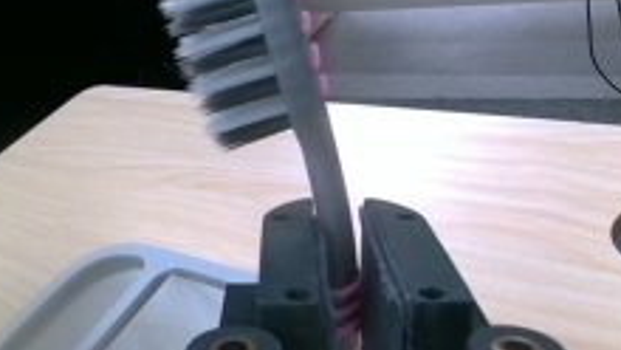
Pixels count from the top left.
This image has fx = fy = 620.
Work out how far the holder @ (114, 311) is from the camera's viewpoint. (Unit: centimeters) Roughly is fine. The camera is 19 centimeters from the holder @ (114, 311).
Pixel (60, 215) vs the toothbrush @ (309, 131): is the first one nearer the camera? No
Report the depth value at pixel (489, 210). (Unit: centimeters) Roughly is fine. Depth: 34 centimeters.
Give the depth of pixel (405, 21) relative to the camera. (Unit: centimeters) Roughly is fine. It's roughly 213 centimeters from the lens.
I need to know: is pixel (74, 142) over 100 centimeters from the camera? No
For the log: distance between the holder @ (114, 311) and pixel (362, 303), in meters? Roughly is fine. 0.12 meters
